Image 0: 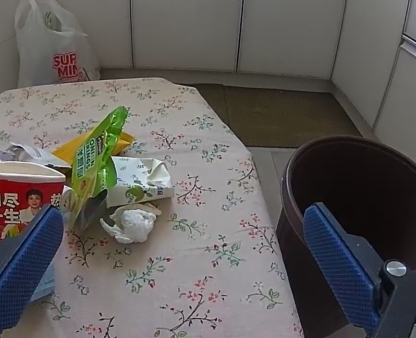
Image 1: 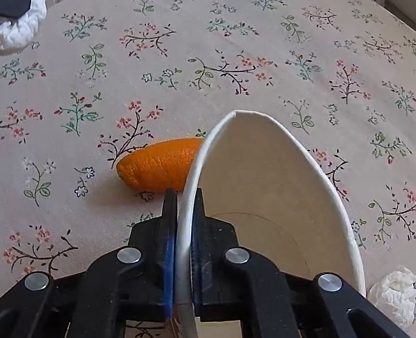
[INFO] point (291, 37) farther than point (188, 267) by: 20.8cm.
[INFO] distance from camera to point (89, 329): 5.1cm.
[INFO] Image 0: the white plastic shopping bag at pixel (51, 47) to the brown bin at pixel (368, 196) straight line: 95.0cm.
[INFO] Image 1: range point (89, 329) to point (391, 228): 23.9cm.
